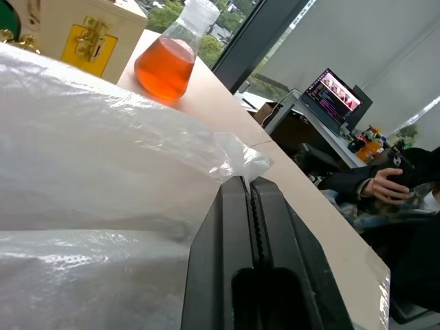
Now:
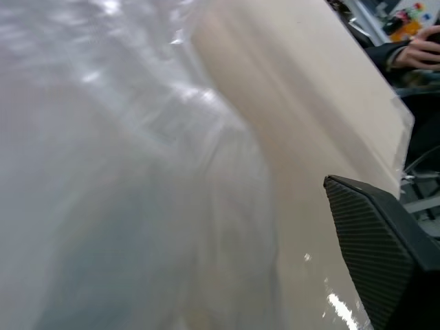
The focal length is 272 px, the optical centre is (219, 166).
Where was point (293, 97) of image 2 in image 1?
out of view
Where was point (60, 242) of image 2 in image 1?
out of view
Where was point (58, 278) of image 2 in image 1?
out of view
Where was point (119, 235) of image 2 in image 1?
out of view
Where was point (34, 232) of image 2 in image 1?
out of view
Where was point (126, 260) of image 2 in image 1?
out of view
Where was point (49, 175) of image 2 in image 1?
out of view
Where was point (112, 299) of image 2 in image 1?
out of view
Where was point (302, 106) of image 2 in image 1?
out of view
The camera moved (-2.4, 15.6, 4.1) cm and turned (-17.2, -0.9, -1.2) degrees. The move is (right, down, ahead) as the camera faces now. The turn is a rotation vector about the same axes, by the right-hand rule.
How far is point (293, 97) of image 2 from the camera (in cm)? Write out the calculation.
Same point in image 1: out of view, so can't triangulate
Depth by eye ≈ 22.8 cm
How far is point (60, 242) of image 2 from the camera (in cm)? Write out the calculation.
Same point in image 1: out of view, so can't triangulate
Depth by eye ≈ 12.0 cm
